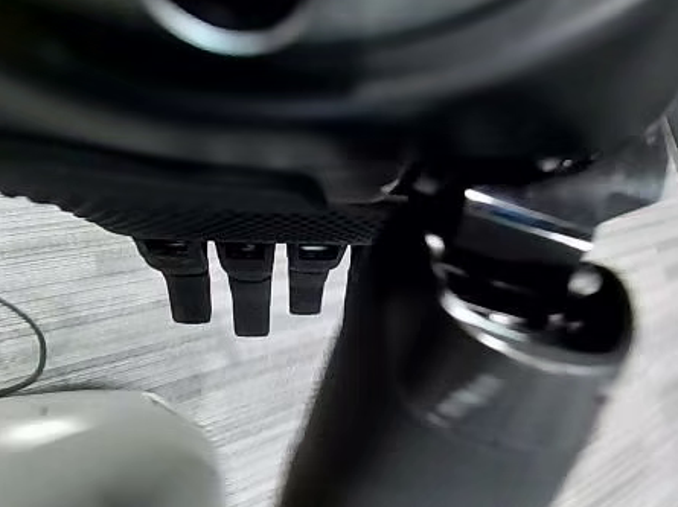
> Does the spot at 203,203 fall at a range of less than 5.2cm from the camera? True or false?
False
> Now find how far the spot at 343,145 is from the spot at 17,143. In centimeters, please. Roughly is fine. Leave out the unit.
4
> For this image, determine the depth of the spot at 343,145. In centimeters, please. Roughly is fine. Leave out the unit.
6
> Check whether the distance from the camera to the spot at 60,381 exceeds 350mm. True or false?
True
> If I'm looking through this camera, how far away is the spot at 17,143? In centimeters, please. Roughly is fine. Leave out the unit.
6
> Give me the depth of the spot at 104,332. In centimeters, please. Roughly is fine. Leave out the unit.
55
